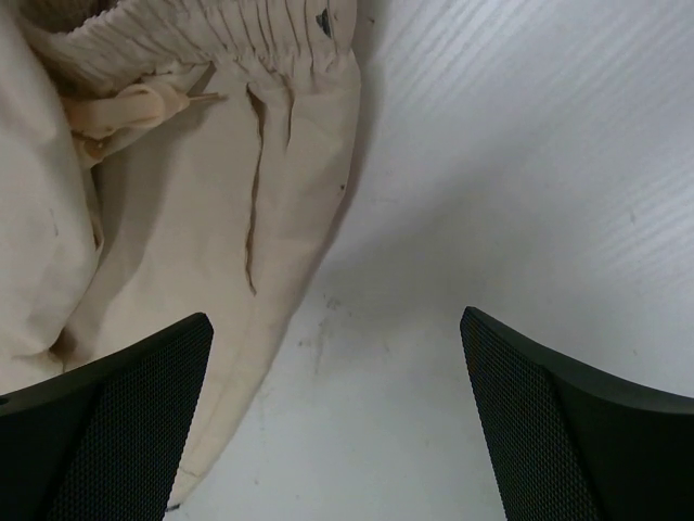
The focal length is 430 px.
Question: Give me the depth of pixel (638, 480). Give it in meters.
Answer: It's roughly 0.060 m from the lens.

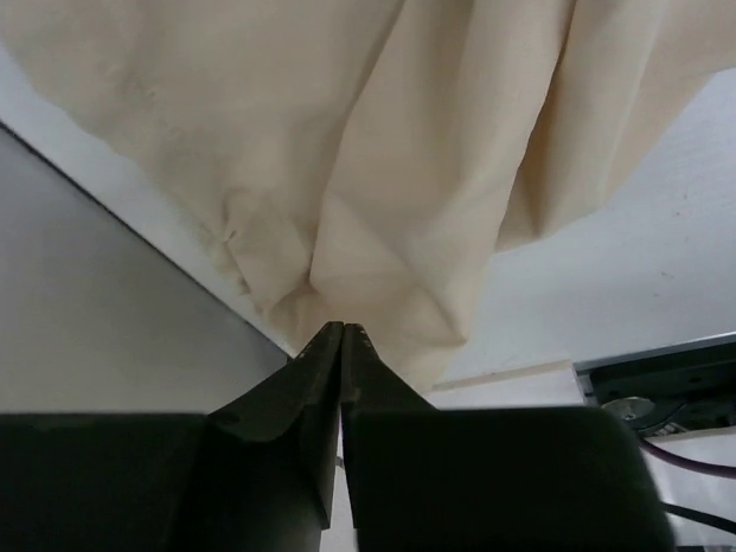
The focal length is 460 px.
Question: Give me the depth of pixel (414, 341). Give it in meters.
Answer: It's roughly 0.158 m from the lens.

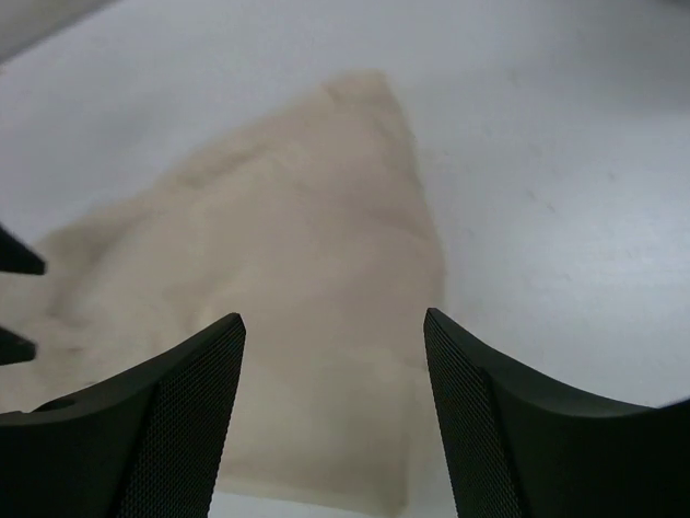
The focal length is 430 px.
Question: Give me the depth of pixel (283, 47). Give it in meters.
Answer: It's roughly 0.420 m from the lens.

